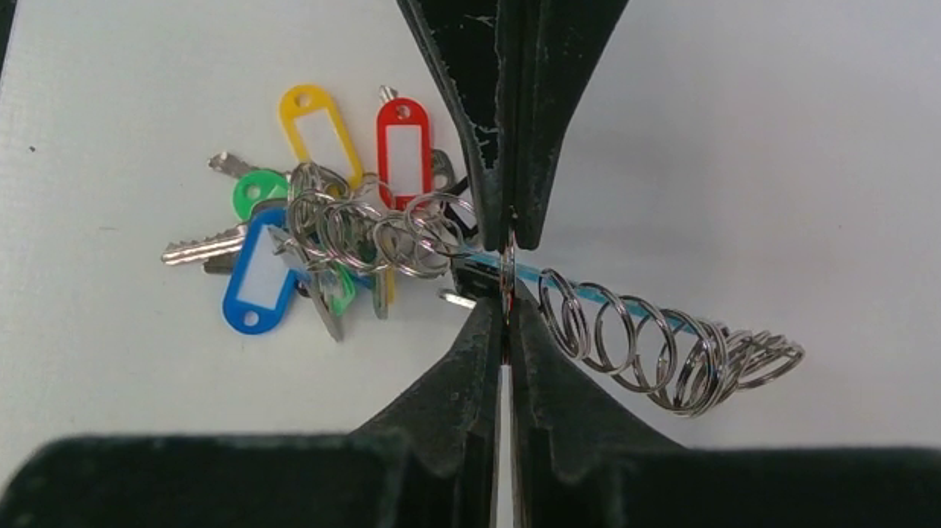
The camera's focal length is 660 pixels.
The z-distance from the camera to the yellow-tagged key located at x=311, y=122 is two hundred sixty-seven millimetres.
Based on the photo, the length of the yellow-tagged key located at x=311, y=122 is estimated at thirty-eight millimetres.
Width-wise, the yellow-tagged key located at x=311, y=122 comes in at twenty-two millimetres.
